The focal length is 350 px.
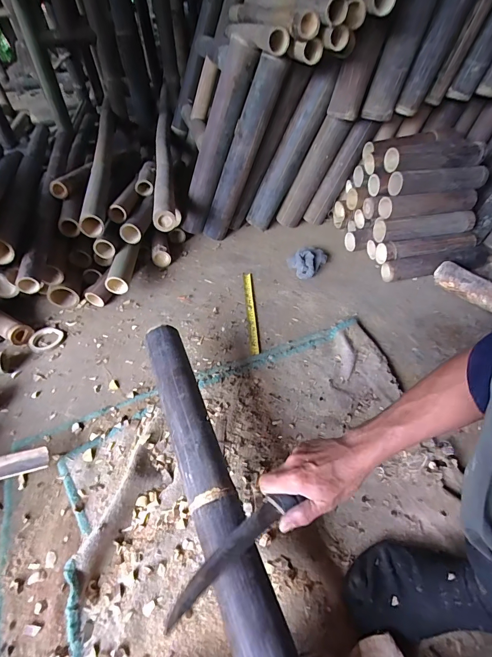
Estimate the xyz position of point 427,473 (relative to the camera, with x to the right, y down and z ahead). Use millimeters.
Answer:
(299, 238, 580)

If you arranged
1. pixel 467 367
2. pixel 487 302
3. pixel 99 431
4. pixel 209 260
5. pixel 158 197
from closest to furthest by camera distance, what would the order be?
pixel 467 367
pixel 99 431
pixel 487 302
pixel 158 197
pixel 209 260

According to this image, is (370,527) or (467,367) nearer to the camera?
(467,367)

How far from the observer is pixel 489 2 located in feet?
2.438

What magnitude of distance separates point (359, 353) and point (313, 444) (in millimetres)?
334

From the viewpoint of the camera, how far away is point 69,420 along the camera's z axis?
69.0 cm

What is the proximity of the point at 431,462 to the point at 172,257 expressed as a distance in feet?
2.618

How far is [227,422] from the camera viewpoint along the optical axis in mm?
667

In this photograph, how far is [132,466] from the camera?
59.4cm

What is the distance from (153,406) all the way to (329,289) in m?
0.530

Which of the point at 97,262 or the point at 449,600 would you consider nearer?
the point at 449,600

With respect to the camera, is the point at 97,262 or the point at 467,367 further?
the point at 97,262

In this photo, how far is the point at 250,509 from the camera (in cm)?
56.0

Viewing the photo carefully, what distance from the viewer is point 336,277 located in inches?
37.45

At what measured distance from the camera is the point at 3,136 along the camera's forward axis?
1511 mm

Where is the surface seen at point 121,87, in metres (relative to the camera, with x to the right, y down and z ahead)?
(-0.560, -1.080, 1.584)

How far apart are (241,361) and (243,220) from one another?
55.4 centimetres

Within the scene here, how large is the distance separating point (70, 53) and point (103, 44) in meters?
0.487

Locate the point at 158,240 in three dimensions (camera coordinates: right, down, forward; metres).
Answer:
(-0.249, -0.250, 0.997)

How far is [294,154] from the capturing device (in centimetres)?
96.7

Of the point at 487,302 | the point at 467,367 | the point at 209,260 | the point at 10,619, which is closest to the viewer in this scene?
the point at 467,367

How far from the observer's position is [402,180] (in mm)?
879

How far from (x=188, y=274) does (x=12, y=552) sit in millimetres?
698
